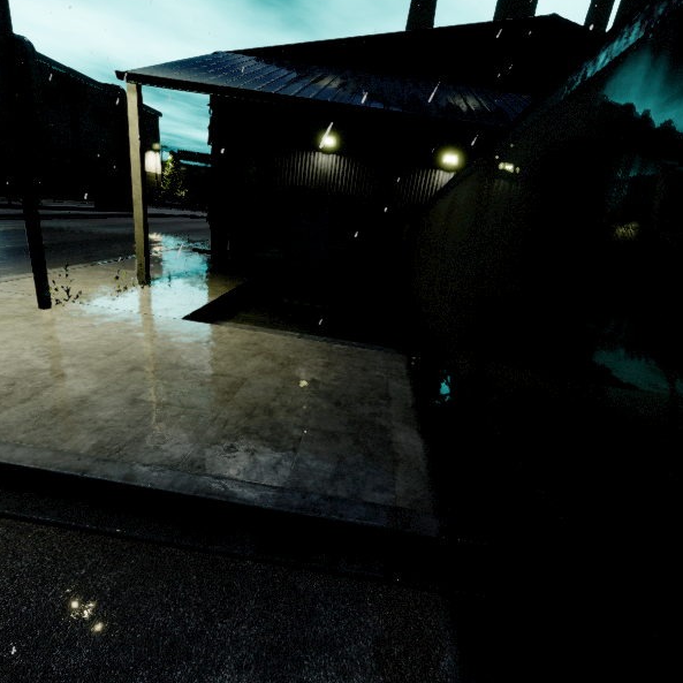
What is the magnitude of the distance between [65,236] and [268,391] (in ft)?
64.7

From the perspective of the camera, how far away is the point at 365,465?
15.2 ft

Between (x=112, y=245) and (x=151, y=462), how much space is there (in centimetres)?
1846

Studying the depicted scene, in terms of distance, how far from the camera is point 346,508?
3.87 meters

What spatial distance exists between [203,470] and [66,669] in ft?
6.13

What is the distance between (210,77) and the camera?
402 inches

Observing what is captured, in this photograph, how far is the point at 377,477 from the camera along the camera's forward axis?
445 cm

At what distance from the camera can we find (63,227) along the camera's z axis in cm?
2258

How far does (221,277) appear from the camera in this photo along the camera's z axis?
14180mm

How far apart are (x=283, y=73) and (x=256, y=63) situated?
5.63ft

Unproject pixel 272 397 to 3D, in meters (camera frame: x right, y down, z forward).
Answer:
(-1.12, 0.92, 5.95)

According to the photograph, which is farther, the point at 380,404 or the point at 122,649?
the point at 380,404

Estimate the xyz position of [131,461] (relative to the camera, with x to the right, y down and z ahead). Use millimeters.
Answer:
(-2368, 1362, 4161)

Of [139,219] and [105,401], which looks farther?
[139,219]

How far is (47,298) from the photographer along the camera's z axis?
27.3 feet

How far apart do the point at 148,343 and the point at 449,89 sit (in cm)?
1316

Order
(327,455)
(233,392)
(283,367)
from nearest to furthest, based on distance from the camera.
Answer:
(327,455) → (233,392) → (283,367)

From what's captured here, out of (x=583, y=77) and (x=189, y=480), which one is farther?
(x=189, y=480)

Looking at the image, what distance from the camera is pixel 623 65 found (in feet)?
6.92

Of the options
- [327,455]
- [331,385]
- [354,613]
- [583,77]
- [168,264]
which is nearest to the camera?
[583,77]

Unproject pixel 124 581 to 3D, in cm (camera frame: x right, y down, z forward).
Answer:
(-187, 207, 314)

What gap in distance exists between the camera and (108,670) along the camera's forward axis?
2.54 metres

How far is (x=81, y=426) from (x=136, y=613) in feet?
8.52
